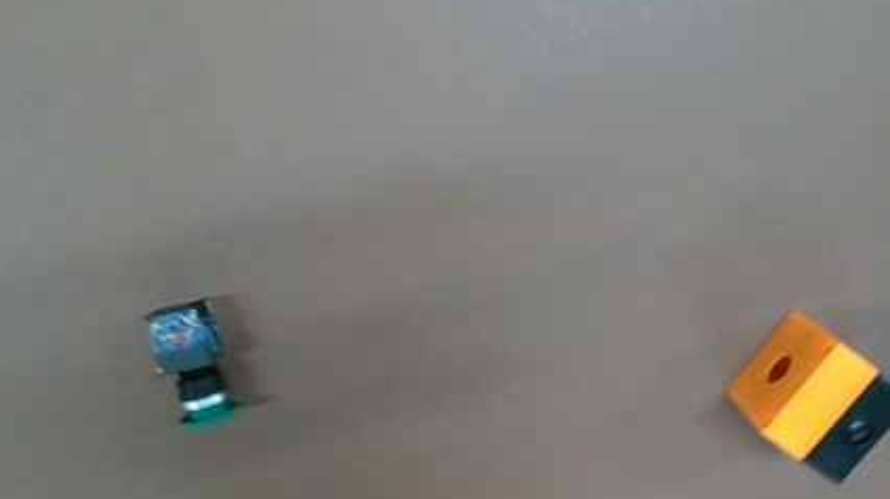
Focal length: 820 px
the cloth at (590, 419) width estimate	Cloth not visible
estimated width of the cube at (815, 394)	9.4 centimetres
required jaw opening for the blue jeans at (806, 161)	Can't see any blue jeans
